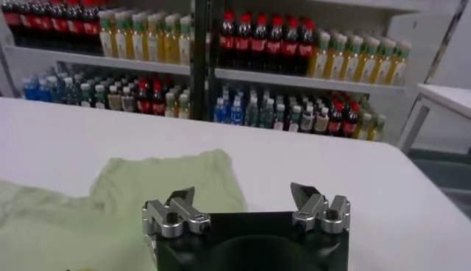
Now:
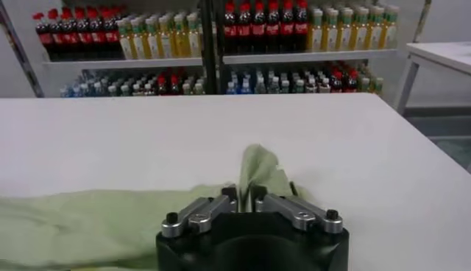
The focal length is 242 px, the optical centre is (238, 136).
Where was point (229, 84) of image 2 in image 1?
[219, 100]
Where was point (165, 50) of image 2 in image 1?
[151, 52]
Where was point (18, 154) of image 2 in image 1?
out of view
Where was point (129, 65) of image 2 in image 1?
[108, 63]
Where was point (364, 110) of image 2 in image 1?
[387, 172]
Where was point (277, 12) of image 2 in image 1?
[280, 30]
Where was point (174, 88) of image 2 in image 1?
[155, 95]
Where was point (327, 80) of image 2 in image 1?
[326, 110]
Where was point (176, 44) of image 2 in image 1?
[165, 48]
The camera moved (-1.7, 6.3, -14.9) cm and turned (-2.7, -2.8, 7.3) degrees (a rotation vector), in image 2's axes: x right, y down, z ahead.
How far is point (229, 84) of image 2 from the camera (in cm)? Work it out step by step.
Same point in image 1: (219, 100)
Lens distortion: small
Corrected for the turn = (219, 100) rotated by (2.7, 2.8, -7.3) degrees = (226, 90)
Shift in y = 90 - 84 = 6 px, too small to triangulate
Estimated depth ~ 133.1 cm
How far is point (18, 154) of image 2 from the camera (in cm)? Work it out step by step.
Same point in image 1: out of view, so can't triangulate
Estimated depth ~ 42.4 cm
